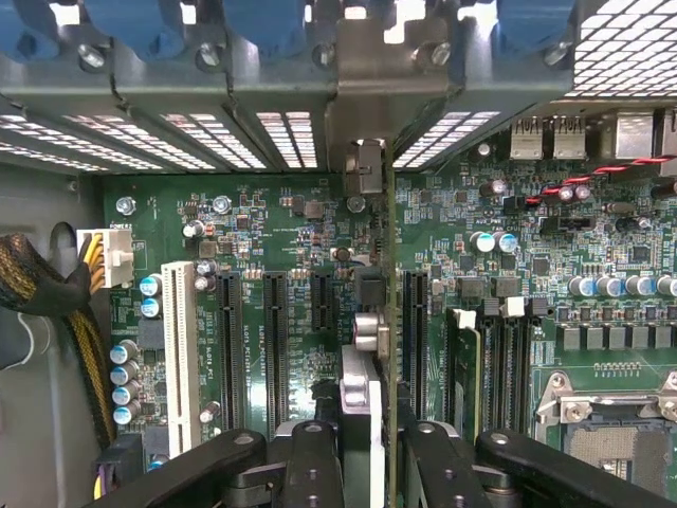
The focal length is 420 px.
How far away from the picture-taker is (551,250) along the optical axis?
0.612 feet

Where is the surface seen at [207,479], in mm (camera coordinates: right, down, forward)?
(-27, 46, 86)

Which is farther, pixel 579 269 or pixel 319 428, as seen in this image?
pixel 579 269

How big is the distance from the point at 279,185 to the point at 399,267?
64 millimetres

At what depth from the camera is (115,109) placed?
0.083 meters

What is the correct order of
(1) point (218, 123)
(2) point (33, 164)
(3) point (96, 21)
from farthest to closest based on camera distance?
(2) point (33, 164) > (1) point (218, 123) > (3) point (96, 21)

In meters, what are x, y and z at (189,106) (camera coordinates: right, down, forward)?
(-0.030, -0.031, 0.083)

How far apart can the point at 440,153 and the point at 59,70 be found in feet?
0.360

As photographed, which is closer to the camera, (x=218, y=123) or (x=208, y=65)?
(x=208, y=65)

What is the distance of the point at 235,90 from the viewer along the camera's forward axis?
75 mm

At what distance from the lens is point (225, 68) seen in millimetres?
73

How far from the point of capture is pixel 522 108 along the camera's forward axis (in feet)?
0.282

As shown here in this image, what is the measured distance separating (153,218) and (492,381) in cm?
16.8

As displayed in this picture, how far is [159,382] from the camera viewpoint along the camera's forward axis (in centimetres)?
18.7

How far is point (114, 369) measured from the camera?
0.588 ft

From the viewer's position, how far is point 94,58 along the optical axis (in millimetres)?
71

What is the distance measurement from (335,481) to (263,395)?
116mm

